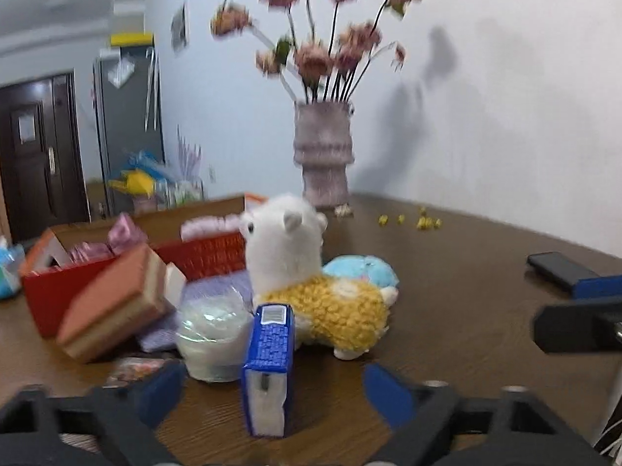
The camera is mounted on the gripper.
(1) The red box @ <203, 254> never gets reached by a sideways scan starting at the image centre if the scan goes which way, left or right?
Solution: Right
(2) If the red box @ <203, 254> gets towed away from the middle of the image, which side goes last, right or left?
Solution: Right
